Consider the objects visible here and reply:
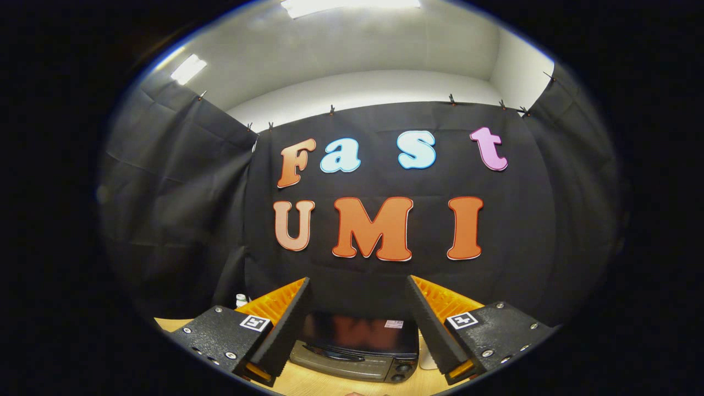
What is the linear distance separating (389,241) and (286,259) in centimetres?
52.4

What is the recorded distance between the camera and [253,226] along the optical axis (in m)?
0.929

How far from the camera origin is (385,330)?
53.0 centimetres

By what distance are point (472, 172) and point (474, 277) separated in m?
0.500

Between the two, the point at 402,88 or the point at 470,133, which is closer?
the point at 470,133

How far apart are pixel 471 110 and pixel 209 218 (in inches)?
62.77

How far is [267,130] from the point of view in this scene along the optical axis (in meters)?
1.130

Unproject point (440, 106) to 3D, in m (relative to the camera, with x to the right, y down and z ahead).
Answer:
(0.459, -0.629, 0.774)

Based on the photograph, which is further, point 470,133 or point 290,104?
point 290,104

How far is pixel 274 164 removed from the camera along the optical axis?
99.4cm

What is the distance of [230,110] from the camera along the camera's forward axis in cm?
239.8

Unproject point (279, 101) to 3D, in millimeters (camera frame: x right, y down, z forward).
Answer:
(-1161, -1756, 2037)

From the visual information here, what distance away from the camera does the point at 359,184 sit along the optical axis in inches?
31.02

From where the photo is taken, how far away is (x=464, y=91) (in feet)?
4.766

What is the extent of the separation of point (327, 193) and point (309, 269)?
41.6 centimetres

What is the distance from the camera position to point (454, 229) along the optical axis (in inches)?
24.58

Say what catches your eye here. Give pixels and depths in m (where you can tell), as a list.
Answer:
- small white-capped bottle (241,300): 0.448 m
- wooden table (308,382)
- dark toaster oven (357,346)
- curved handle (336,355)

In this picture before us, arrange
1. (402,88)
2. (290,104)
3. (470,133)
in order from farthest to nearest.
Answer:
(290,104), (402,88), (470,133)
